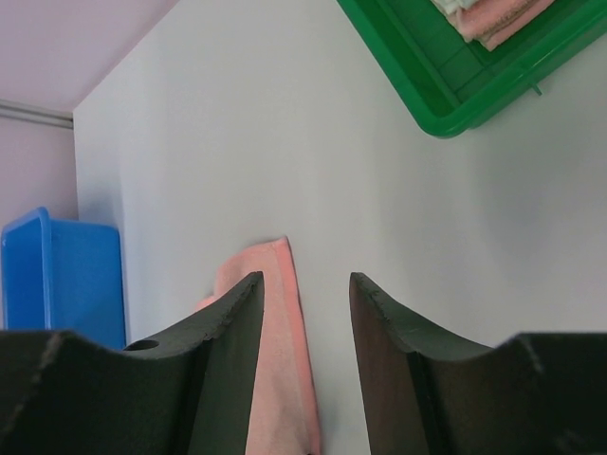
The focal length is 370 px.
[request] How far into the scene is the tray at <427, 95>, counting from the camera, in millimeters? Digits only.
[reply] 273
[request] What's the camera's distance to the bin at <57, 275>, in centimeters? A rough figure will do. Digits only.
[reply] 56
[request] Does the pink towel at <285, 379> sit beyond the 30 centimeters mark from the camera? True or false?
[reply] True.
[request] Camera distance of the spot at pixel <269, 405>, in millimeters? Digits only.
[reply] 434
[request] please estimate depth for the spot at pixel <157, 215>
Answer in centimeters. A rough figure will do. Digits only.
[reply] 62
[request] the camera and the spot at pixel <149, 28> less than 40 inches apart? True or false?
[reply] True.
